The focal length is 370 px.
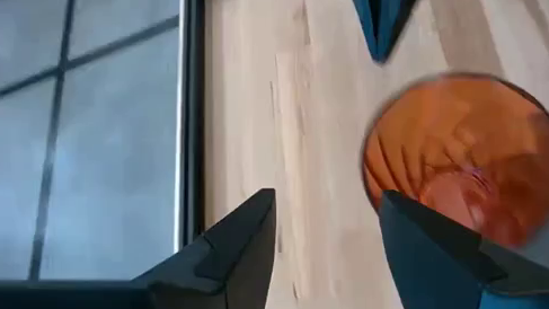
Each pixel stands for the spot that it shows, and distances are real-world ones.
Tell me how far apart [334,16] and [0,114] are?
8.274 ft

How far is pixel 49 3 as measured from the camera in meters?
2.371

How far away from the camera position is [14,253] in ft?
6.085

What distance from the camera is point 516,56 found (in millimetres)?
304

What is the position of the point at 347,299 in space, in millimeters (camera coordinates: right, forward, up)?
(65, 321, -127)

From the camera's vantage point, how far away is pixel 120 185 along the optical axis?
5.408ft

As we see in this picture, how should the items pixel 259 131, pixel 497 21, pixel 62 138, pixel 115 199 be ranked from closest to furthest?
pixel 497 21 < pixel 259 131 < pixel 115 199 < pixel 62 138

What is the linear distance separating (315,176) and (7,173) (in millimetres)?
2265

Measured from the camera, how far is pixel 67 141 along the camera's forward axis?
1901 mm

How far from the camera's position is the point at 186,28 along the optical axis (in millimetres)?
472

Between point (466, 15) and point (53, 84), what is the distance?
7.481ft

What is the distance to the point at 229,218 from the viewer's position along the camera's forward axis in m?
0.085

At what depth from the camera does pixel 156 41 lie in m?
1.794

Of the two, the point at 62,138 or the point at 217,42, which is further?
the point at 62,138

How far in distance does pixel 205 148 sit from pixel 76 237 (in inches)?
60.56

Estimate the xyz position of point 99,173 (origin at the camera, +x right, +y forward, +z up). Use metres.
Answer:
(-0.805, 1.731, -0.085)

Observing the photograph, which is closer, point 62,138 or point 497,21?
point 497,21

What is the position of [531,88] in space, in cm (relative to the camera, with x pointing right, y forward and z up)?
(21.8, 29.3, 5.6)

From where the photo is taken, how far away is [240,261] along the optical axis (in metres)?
0.065

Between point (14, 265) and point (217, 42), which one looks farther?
point (14, 265)

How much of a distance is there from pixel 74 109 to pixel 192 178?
1819mm

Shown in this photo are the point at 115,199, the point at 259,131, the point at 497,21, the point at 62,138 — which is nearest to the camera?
the point at 497,21

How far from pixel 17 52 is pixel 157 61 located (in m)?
1.265
